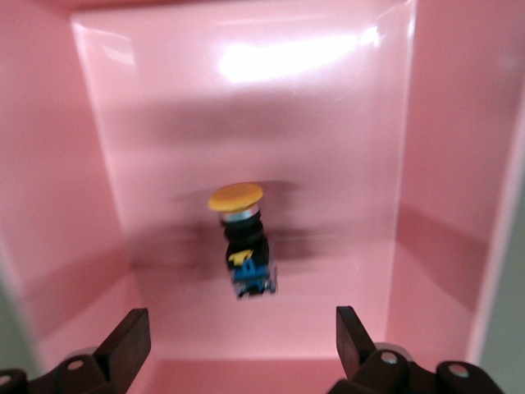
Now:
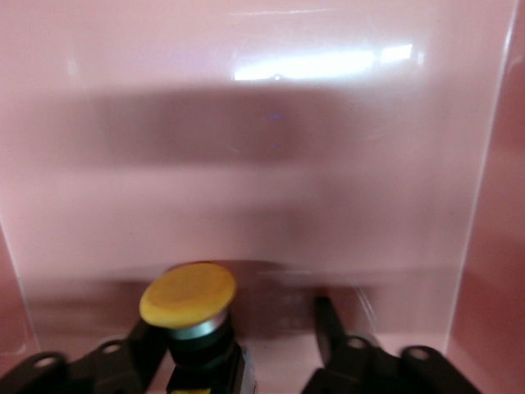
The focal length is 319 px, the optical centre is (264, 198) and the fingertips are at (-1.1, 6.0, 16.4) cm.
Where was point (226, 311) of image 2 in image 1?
[260, 208]
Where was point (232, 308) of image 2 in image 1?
[260, 214]
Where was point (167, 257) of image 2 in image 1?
[218, 182]
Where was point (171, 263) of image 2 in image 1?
[221, 186]
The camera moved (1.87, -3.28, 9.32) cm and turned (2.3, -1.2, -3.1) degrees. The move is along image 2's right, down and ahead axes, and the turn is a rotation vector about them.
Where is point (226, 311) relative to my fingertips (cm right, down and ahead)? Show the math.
Match in image 1: (260, 208)
Lens distortion: small
Corrected for the turn = (260, 208) rotated by (-2.3, 1.2, 3.1) degrees = (266, 221)
Parallax in y = 221 - 311 = -90 px
Pixels from centre = 221 - 198 = 23 px
Depth = (focal length * move down - pixels from centre * move ahead) / parallax = (319 * (-3.28) - 23 * 9.32) / (-90) = (-1046.32 - 214.36) / (-90) = -1260.68 / (-90) = 14.0 cm
Right of the camera = (x - centre x) * depth / focal length = (226 - 264) * 14.0 / 319 = -1.7 cm
Down from the camera = (y - centre y) * depth / focal length = (311 - 198) * 14.0 / 319 = 5.0 cm
From the fingertips = (right, down, depth) - fingertips = (-1.7, 5.0, 14.0) - (-1.1, 6.0, 16.4) = (-0.6, -1.0, -2.4) cm
If I closed now, would that point be between the fingertips? maybe
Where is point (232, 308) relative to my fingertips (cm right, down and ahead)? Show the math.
Match in image 1: (260, 214)
Lens distortion: small
Corrected for the turn = (260, 214) rotated by (-2.3, 1.2, 3.1) degrees = (265, 227)
Parallax in y = 227 - 308 = -81 px
Pixels from centre = 227 - 198 = 29 px
Depth = (focal length * move down - pixels from centre * move ahead) / parallax = (319 * (-3.28) - 29 * 9.32) / (-81) = (-1046.32 - 270.28) / (-81) = -1316.6 / (-81) = 16.3 cm
Right of the camera = (x - centre x) * depth / focal length = (232 - 264) * 16.3 / 319 = -1.6 cm
Down from the camera = (y - centre y) * depth / focal length = (308 - 198) * 16.3 / 319 = 5.6 cm
From the fingertips = (right, down, depth) - fingertips = (-1.6, 5.6, 16.3) - (-1.1, 6.0, 16.4) = (-0.5, -0.4, -0.1) cm
If I closed now, would that point be between the fingertips? yes
